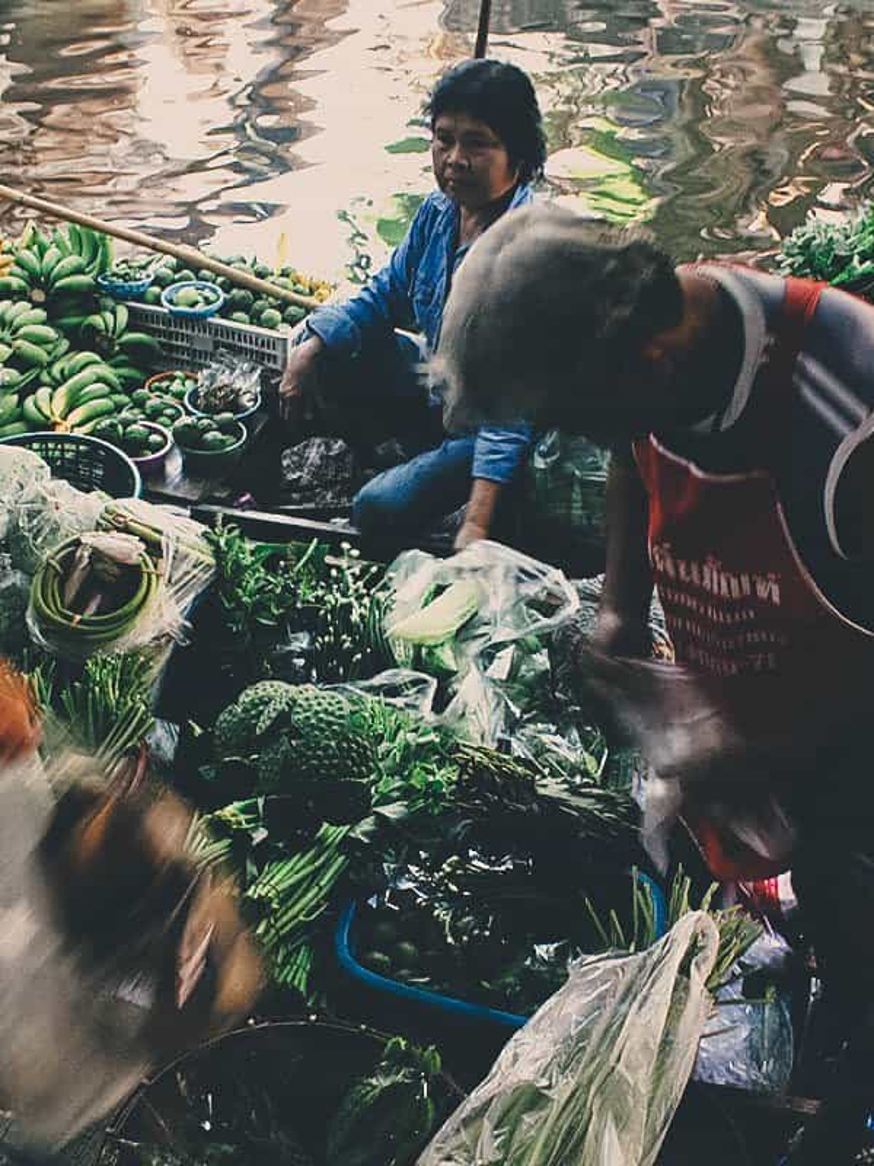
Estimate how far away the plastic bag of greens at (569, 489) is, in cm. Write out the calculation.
Opposite edges: (576, 436), (576, 534)
Real size ~ 27.1 cm
Size in pixels = 534 - 436 = 98 px
Focal length ~ 1160 px
Distance from the camera = focal length * real size / size in pixels = 1160 * 27.1 / 98 = 320.8 cm
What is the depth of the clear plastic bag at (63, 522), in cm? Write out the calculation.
Opposite edges: (13, 566), (108, 497)
Real size ~ 29.6 cm
Size in pixels = sqrt((108 - 13)**2 + (566 - 497)**2) = 117 px
Distance from the camera = focal length * real size / size in pixels = 1160 * 29.6 / 117 = 293.5 cm
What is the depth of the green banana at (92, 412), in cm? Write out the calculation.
Opposite edges: (68, 430), (118, 398)
Real size ~ 21.2 cm
Size in pixels = sqrt((118 - 68)**2 + (430 - 398)**2) = 59 px
Distance from the camera = focal length * real size / size in pixels = 1160 * 21.2 / 59 = 416.8 cm
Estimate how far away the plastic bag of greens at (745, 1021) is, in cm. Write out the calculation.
Opposite edges: (768, 930), (738, 1090)
Real size ~ 29.2 cm
Size in pixels = sqrt((768 - 738)**2 + (1090 - 930)**2) = 163 px
Distance from the camera = focal length * real size / size in pixels = 1160 * 29.2 / 163 = 207.8 cm
